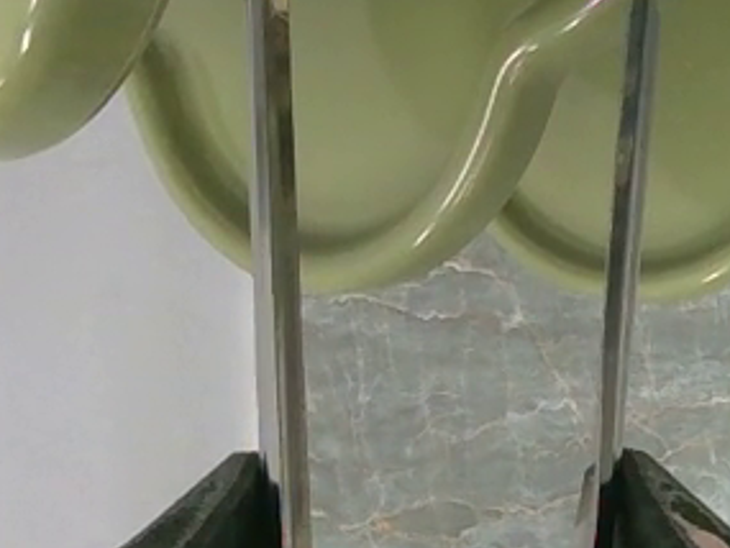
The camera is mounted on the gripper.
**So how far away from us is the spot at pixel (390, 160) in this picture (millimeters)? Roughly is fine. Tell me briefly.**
That's 264 millimetres.

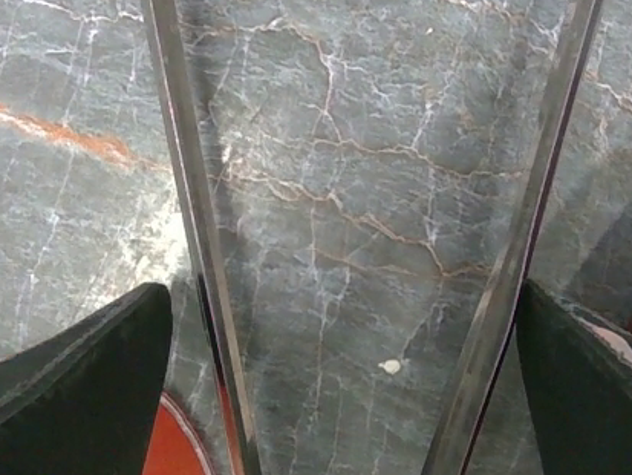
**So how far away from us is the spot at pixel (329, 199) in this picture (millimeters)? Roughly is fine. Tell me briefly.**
That's 160 millimetres.

